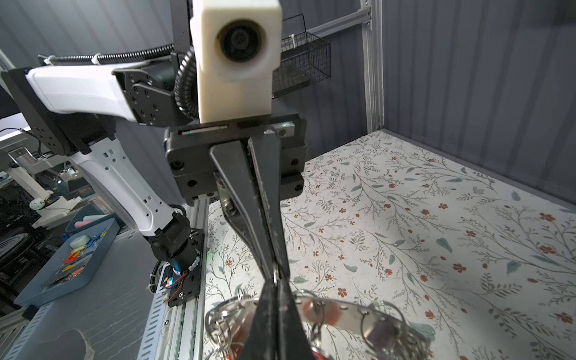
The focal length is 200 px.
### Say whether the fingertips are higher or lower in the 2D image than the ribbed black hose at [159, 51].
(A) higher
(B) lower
(B) lower

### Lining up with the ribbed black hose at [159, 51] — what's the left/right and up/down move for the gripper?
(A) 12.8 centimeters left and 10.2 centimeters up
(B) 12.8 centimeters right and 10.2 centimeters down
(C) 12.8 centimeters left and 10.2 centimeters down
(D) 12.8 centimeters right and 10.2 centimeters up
(A) 12.8 centimeters left and 10.2 centimeters up

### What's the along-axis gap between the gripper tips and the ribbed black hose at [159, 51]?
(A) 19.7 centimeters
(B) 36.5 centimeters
(A) 19.7 centimeters

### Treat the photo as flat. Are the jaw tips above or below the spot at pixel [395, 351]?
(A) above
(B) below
(A) above

